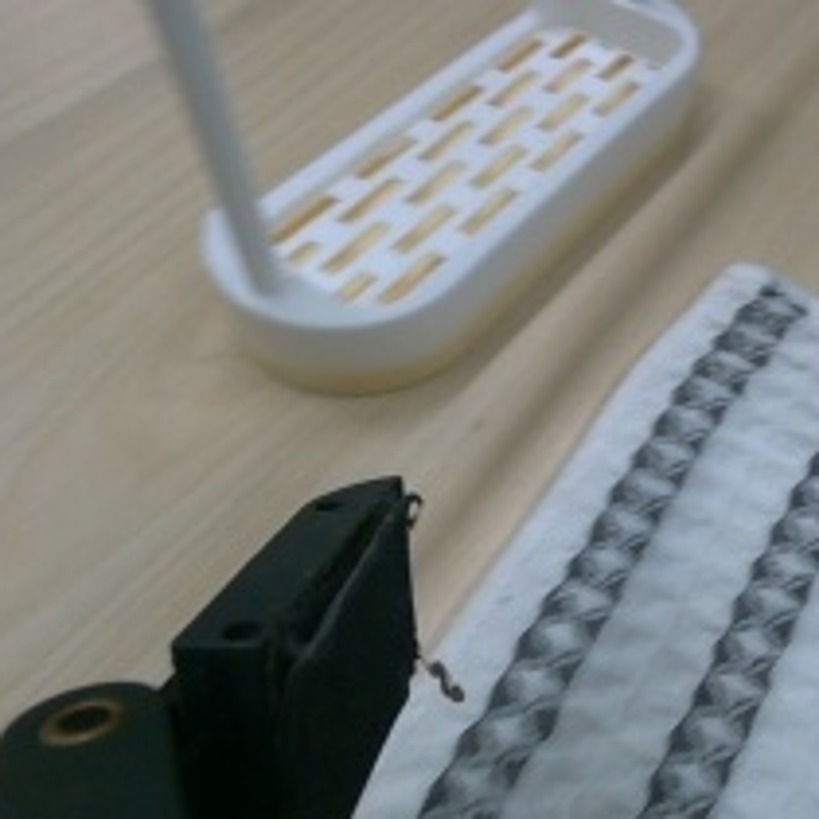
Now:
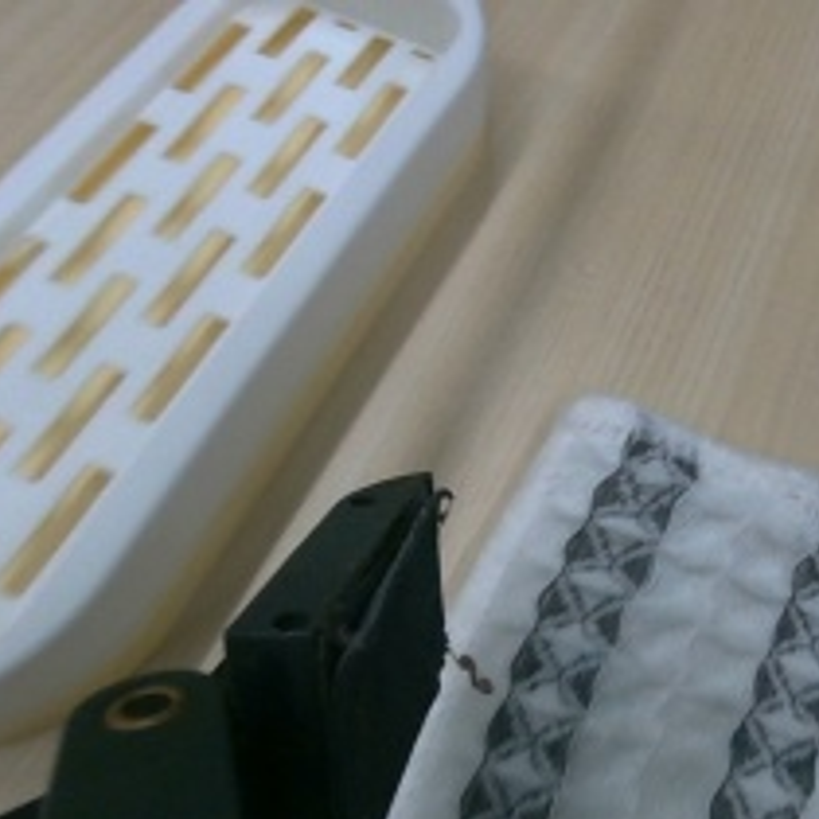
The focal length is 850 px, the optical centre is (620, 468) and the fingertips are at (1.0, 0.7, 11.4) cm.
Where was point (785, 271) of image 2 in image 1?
out of view
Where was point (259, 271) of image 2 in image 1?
[539, 168]
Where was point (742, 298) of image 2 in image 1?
out of view
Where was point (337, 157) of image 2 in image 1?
[592, 116]
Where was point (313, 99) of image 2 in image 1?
[581, 84]
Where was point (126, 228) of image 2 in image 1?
[463, 138]
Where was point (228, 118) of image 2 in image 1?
[528, 88]
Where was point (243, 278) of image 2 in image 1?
[530, 171]
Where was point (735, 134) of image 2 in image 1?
out of view
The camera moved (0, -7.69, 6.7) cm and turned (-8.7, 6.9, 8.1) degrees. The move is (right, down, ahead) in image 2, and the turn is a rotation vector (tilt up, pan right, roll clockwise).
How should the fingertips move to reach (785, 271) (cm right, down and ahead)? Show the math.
Same point in image 1: out of view, so can't triangulate
Depth by eye ≈ 17.7 cm
Right of the camera = (x - centre x) * depth / focal length = (785 - 620) * 17.7 / 850 = 3.4 cm
Down from the camera = (y - centre y) * depth / focal length = (271 - 468) * 17.7 / 850 = -4.1 cm
From the fingertips = (right, down, depth) - fingertips = (3.4, -4.1, 17.7) - (1.0, 0.7, 11.4) = (2.4, -4.8, 6.3) cm
Between the fingers? no
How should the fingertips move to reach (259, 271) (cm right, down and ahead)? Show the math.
Same point in image 1: (539, 168)
Lens distortion: small
With the camera's turn undone = (539, 168) rotated by (8.7, -6.9, -8.1) degrees = (369, 28)
Parallax in y = 28 - 271 = -243 px
Pixels from centre = 28 - 468 = -440 px
Depth = (focal length * move down - pixels from centre * move ahead) / parallax = (850 * (-7.69) - (-440) * 6.7) / (-243) = (-6536.5 - (-2948)) / (-243) = -3588.5 / (-243) = 14.8 cm
Right of the camera = (x - centre x) * depth / focal length = (259 - 620) * 14.8 / 850 = -6.3 cm
Down from the camera = (y - centre y) * depth / focal length = (271 - 468) * 14.8 / 850 = -3.4 cm
From the fingertips = (right, down, depth) - fingertips = (-6.3, -3.4, 14.8) - (1.0, 0.7, 11.4) = (-7.3, -4.1, 3.4) cm
Between the fingers? no
